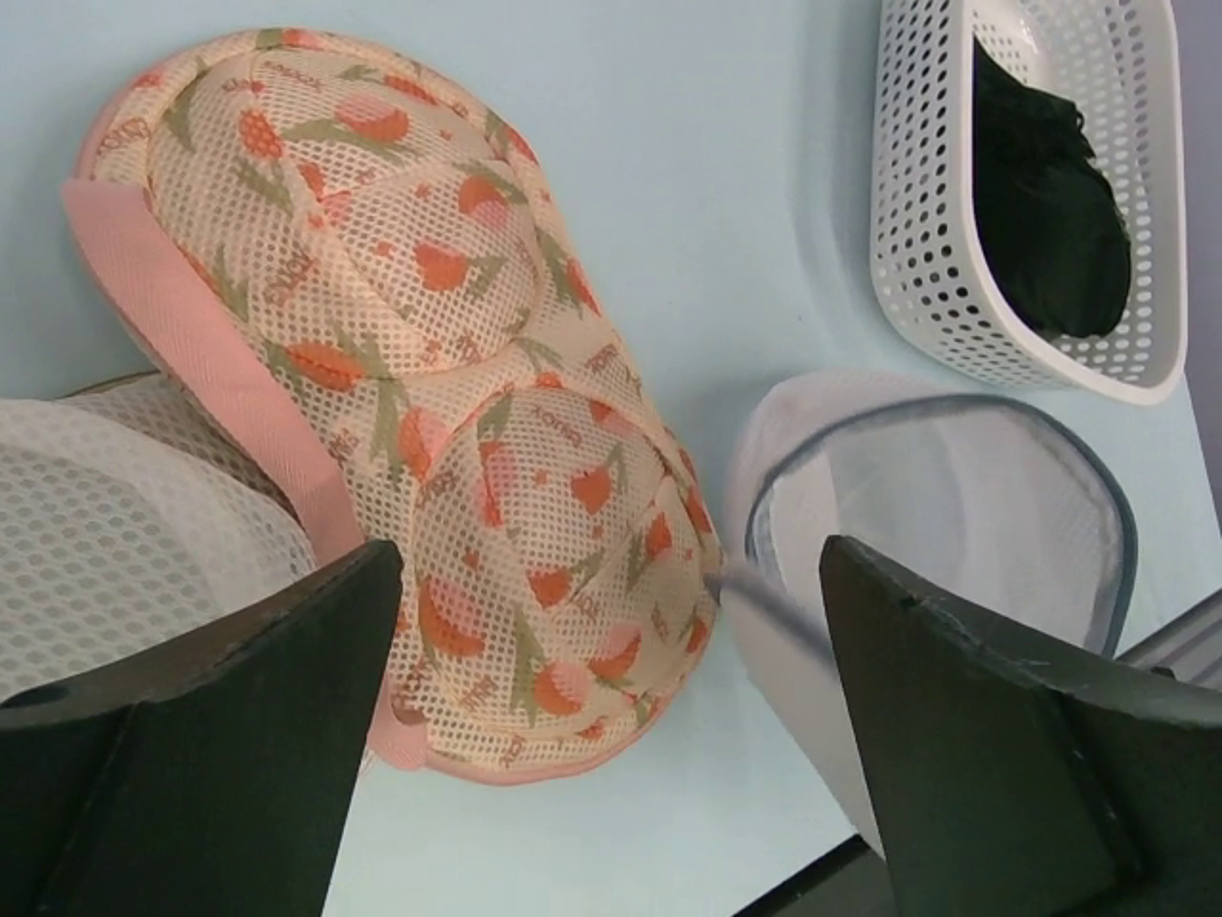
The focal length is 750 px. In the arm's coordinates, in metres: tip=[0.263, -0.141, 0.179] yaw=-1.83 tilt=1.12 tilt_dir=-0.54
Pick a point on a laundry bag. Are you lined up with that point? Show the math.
Laundry bag: at (312, 224)
Going straight down, the gripper lands at: (435, 566)
Gap right in the picture ≈ -0.046 m
Gap up in the picture ≈ 0.109 m
Picture right, in the arm's axes = (cos(yaw), sin(yaw)) = (cos(-1.83), sin(-1.83)) = (-0.256, -0.967)
Picture up, in the arm's axes = (-sin(yaw), cos(yaw)) = (0.967, -0.256)
Move = gap right · picture right + gap up · picture up = -0.046 · (-0.256, -0.967) + 0.109 · (0.967, -0.256) = (0.117, 0.017) m
New position = tip + move = (0.263, -0.141) + (0.117, 0.017) = (0.380, -0.124) m
Length of the move = √(0.117² + 0.017²) = 0.118 m
Lined up (within 0.02 m)? 0.118 ≥ 0.02, so no
